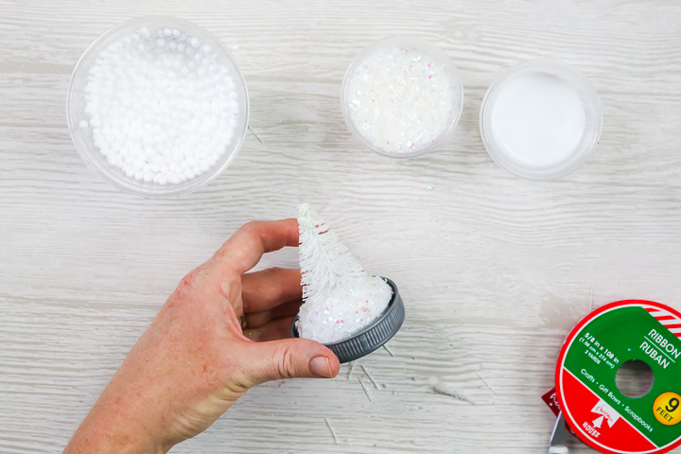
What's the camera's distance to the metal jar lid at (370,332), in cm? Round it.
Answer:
around 34 centimeters
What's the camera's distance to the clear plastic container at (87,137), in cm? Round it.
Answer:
around 40 centimeters
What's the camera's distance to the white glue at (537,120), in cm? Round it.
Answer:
around 41 centimeters
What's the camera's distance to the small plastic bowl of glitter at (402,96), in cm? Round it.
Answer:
around 40 centimeters
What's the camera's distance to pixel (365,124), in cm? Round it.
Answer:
around 40 centimeters
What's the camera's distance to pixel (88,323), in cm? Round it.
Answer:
around 42 centimeters
